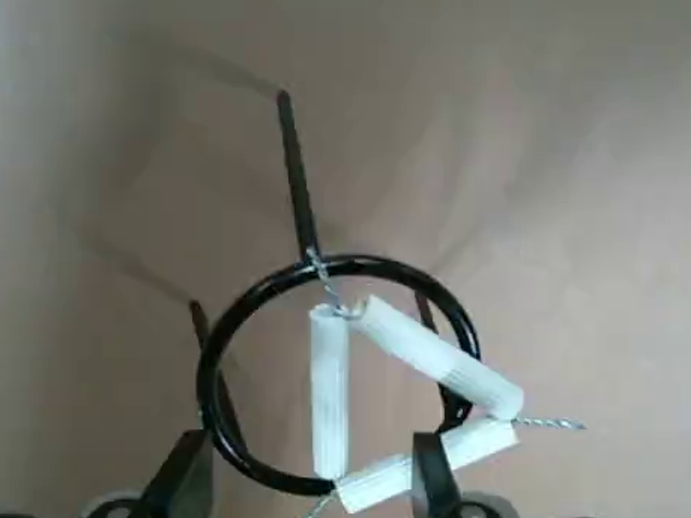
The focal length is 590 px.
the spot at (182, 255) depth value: 27.4 centimeters.
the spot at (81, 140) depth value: 24.7 centimeters.
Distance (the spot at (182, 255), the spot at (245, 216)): 3.6 centimeters.
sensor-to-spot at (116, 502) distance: 10.7 centimeters.
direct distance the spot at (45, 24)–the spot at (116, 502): 19.7 centimeters.
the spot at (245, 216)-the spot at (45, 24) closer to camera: The spot at (45, 24).
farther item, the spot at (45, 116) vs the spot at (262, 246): The spot at (262, 246).
